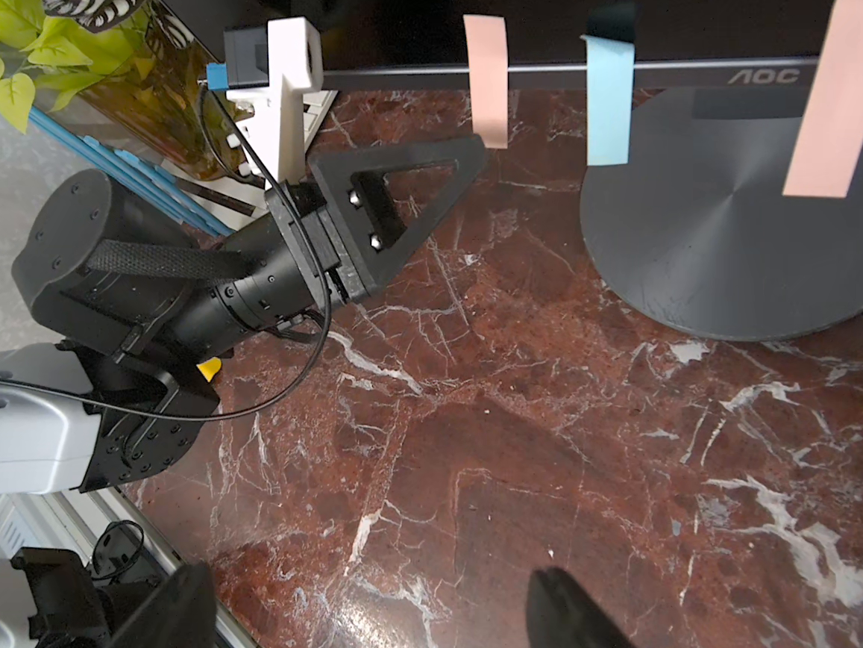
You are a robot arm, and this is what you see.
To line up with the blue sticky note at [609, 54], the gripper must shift right.
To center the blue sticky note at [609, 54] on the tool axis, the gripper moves 0.11m right and 0.08m up.
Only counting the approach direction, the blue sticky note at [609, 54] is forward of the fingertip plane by 0.19m.
